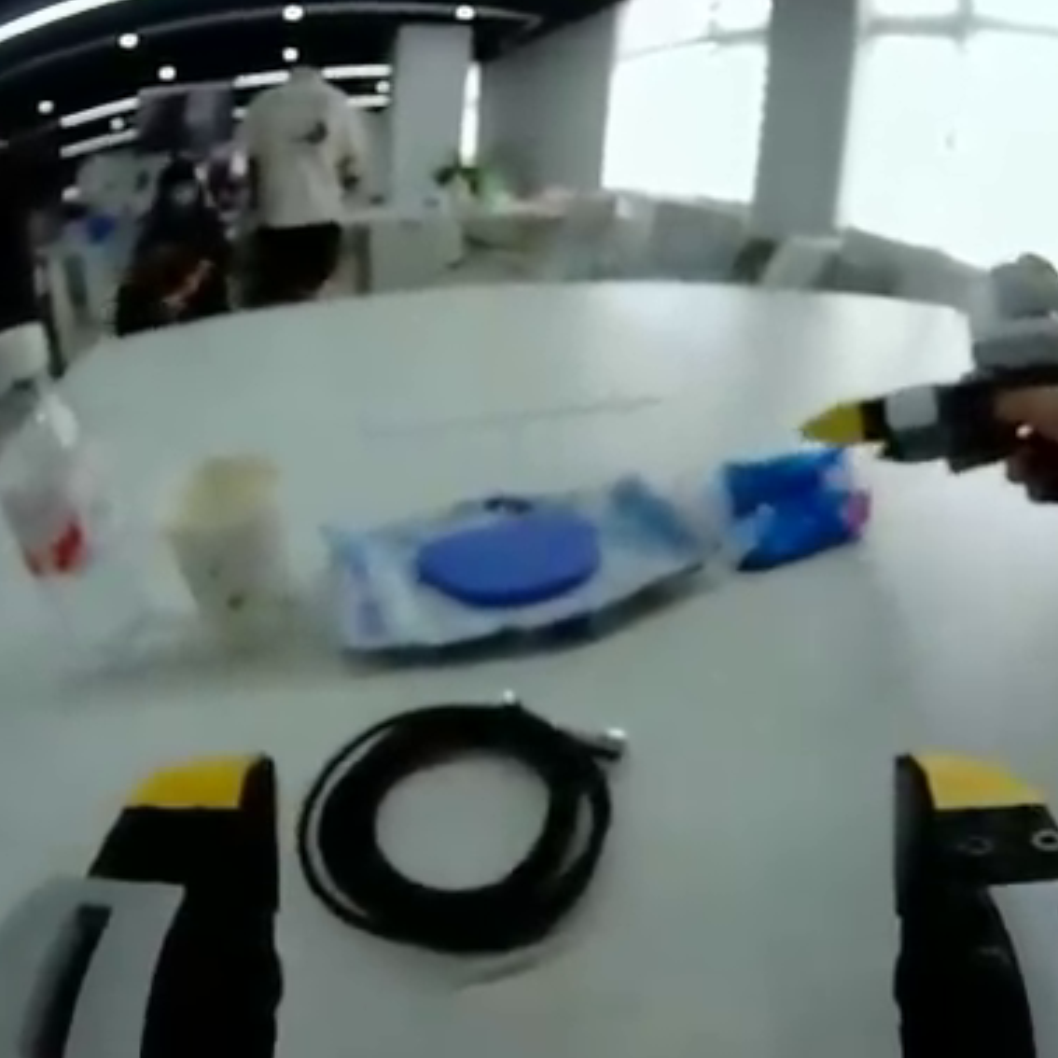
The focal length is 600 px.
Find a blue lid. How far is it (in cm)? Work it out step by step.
Location: (502, 561)
Edge pixels: (418, 555), (600, 555)
Size in pixels = 600 - 418 = 182 px
Physical size ≈ 10.3 cm
Depth = focal length · physical size / size in pixels = 600 · 10.3 / 182 = 34.0 cm
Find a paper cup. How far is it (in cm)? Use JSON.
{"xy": [230, 535], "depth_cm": 23.0}
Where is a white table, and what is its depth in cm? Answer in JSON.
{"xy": [782, 695], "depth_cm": 27.2}
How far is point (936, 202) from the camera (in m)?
2.00
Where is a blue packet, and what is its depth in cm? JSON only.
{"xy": [796, 505], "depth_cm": 39.7}
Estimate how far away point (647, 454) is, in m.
0.48
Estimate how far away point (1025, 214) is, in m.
1.64
